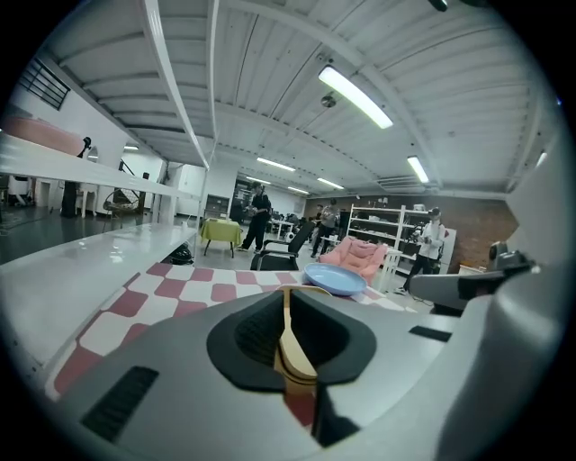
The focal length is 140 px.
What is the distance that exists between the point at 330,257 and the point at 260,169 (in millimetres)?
4205

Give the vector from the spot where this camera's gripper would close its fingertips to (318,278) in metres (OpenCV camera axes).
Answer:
(0.122, 0.158, 0.408)

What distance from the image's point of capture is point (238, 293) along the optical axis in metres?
0.325

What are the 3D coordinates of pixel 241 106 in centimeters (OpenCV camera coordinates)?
(-85.0, -230.3, 204.3)

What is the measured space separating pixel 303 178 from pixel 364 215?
2.662 meters

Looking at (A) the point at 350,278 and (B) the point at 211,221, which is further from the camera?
(B) the point at 211,221

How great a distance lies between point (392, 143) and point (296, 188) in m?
3.562

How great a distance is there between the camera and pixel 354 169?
12.712 ft

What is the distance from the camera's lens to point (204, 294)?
0.282 metres

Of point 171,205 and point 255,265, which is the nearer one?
point 255,265

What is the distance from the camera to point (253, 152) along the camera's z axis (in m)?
4.092

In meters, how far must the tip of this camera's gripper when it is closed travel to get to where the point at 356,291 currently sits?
0.384

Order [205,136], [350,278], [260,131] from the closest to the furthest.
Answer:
1. [350,278]
2. [205,136]
3. [260,131]

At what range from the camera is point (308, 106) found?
1.874 metres

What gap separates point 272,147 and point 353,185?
3430mm

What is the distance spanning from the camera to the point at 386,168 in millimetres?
3252

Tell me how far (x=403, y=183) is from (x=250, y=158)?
199.56 inches

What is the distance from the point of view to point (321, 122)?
2.210 meters

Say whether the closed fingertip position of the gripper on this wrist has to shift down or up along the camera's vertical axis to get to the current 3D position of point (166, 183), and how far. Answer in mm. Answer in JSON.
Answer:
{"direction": "up", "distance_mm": 616}

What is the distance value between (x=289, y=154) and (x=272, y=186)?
1447 millimetres

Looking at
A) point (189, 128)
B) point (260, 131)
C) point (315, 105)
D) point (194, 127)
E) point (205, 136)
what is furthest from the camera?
point (260, 131)

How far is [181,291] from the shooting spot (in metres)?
0.264

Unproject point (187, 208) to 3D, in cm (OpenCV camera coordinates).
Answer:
(-337.4, -60.9, 406.1)

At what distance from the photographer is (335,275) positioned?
56.2 cm

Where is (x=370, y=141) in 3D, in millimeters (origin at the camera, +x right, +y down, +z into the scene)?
(1819, -1820, 2371)

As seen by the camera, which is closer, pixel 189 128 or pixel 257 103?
pixel 189 128

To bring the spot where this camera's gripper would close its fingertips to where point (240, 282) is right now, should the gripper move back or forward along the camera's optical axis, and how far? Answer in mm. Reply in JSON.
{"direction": "forward", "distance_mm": 278}
